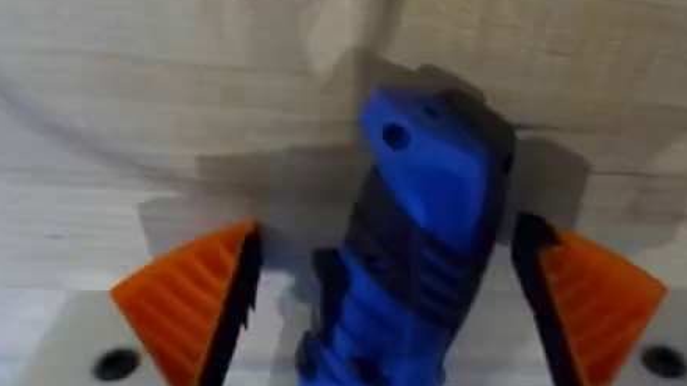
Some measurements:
the surface at [156, 44] → the surface at [397, 102] length ... 7 centimetres
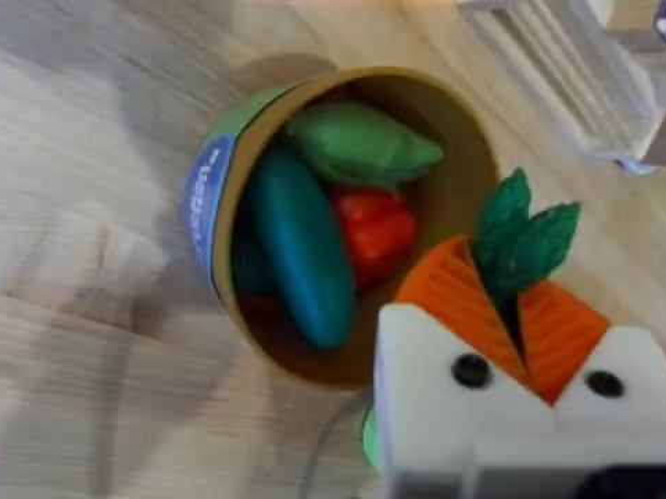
the surface at [265, 117] → the surface at [634, 205] length ... 43 centimetres
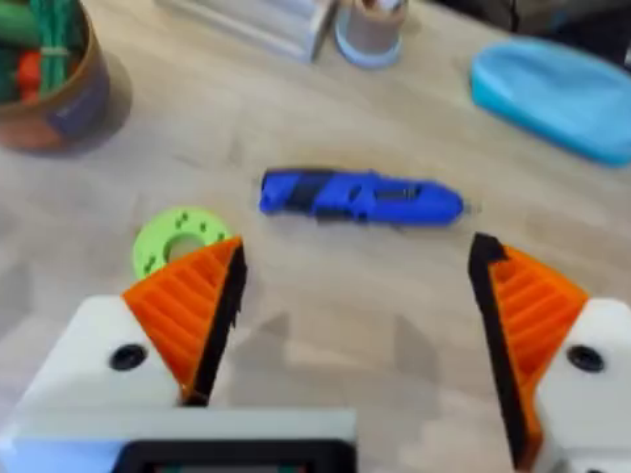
the surface at [366, 167] → the surface at [592, 217] length ... 27 centimetres
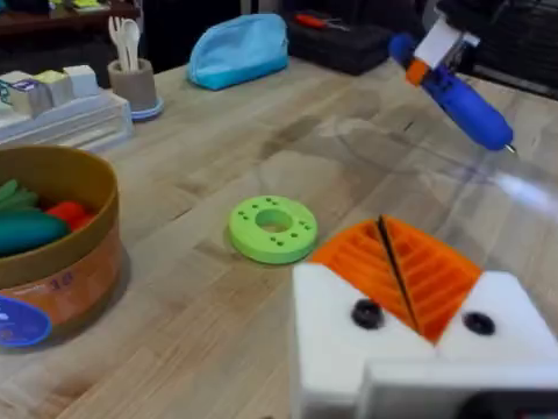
the surface at [6, 262] → the surface at [104, 265] length ... 7 centimetres
